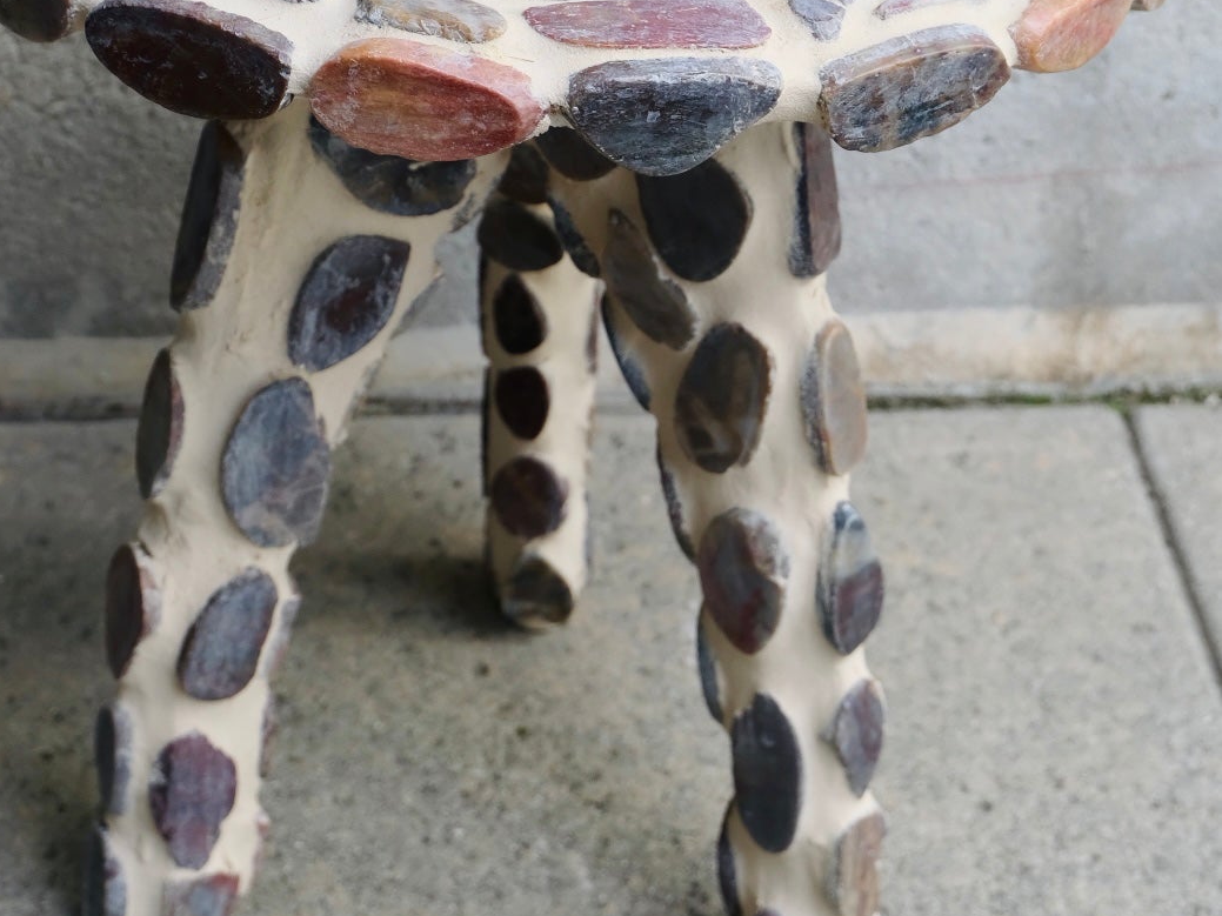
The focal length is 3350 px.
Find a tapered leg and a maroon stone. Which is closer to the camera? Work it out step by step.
Tapered leg: pixel (766, 530), depth ≈ 106.8 cm
Maroon stone: pixel (653, 22), depth ≈ 87.2 cm
Compare the depths: 87.2 < 106.8
Closer to the camera: maroon stone
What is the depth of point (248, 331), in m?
1.061
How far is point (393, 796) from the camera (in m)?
1.216
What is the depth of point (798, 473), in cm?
106.3
